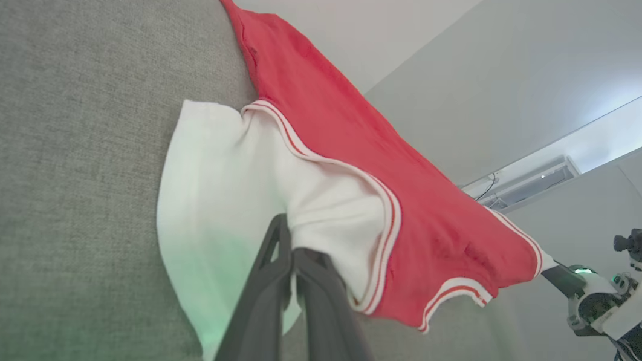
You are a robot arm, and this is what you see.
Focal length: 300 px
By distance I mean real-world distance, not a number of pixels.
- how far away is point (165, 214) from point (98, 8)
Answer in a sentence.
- The real-world distance between point (98, 8) and point (165, 214) is approximately 12.6 centimeters.
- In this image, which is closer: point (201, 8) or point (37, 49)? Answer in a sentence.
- Of point (201, 8) and point (37, 49), the lower depth value goes to point (37, 49).
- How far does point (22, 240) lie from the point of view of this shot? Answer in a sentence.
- Point (22, 240) lies at roughly 8.6 centimeters from the camera.
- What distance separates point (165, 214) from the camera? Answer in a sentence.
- From the viewpoint of this photo, point (165, 214) is 12.5 centimeters away.
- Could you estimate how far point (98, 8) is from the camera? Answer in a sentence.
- From the viewpoint of this photo, point (98, 8) is 15.0 centimeters away.
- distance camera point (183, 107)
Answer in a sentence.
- In camera coordinates, point (183, 107) has a depth of 15.3 centimeters.
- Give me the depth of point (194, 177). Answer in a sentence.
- The estimated depth of point (194, 177) from the camera is 14.0 centimeters.
